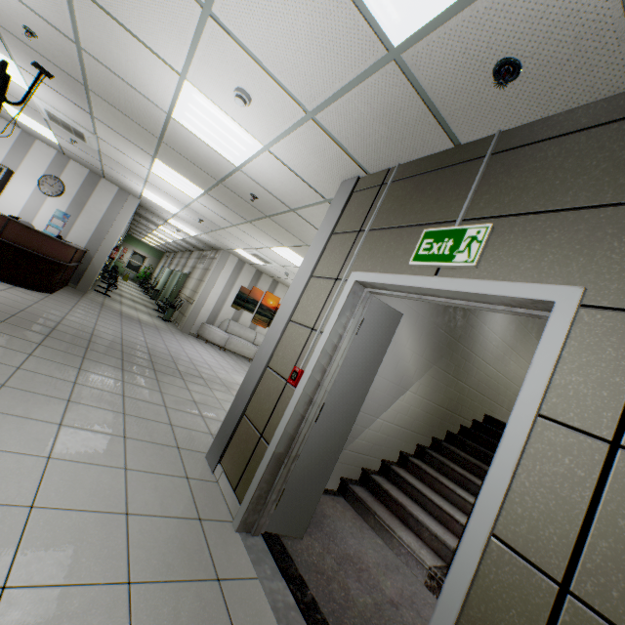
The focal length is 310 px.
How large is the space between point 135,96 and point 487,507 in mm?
5178

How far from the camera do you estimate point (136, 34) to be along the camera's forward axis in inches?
110

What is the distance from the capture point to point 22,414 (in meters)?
2.46

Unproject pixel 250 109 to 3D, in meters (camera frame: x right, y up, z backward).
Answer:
(-0.61, 1.99, -3.07)

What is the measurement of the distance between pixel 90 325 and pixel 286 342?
16.5ft

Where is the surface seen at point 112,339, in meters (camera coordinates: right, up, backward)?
(-3.72, -0.50, -5.83)

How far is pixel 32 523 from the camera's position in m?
1.63

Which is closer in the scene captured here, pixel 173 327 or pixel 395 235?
pixel 395 235

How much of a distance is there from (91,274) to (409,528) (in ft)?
34.2

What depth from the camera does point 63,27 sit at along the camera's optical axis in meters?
3.20

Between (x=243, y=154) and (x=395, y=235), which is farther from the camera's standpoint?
(x=243, y=154)

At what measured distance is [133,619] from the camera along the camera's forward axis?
1.42m

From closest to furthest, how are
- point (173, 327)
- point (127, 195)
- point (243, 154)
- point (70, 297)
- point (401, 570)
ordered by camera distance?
point (401, 570), point (243, 154), point (70, 297), point (127, 195), point (173, 327)

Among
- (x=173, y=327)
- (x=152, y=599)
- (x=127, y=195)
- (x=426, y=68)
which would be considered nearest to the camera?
(x=152, y=599)

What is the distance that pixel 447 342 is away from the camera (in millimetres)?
4637

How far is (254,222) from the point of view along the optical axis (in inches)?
256

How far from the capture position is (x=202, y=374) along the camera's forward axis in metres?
6.45

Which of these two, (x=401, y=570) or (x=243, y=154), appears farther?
(x=243, y=154)

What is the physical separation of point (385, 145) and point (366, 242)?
0.85 meters

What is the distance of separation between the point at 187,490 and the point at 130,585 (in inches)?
37.6

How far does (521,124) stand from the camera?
6.46 ft

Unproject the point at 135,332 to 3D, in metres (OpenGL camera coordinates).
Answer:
(-4.15, -0.47, -7.32)

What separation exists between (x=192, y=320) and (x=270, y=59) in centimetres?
989
